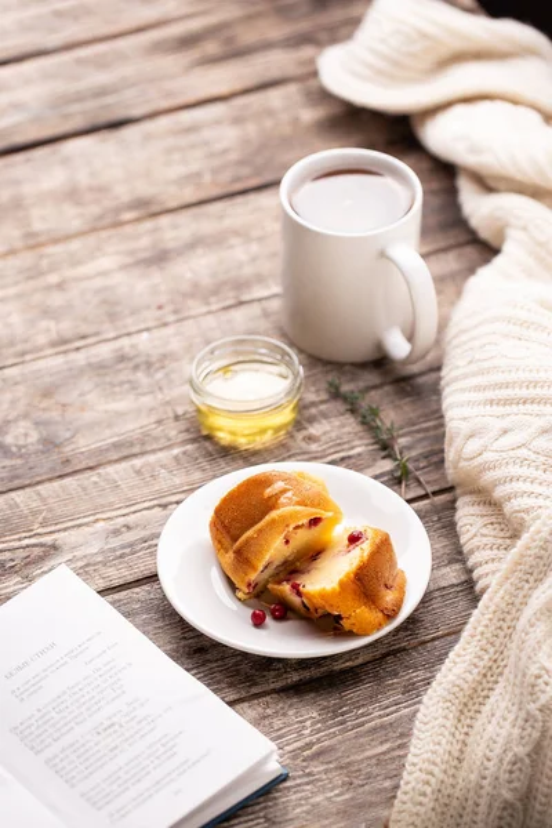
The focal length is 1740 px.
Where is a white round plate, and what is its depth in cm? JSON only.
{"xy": [218, 595], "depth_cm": 100.7}
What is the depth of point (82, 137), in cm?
138.6
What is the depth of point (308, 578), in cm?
98.5
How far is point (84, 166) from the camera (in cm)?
135.6
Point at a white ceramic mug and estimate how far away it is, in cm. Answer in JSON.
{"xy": [355, 273], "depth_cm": 113.0}
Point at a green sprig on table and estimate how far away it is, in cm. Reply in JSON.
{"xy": [380, 434], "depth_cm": 112.1}
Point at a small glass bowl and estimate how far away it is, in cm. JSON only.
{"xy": [246, 389], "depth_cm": 113.3}
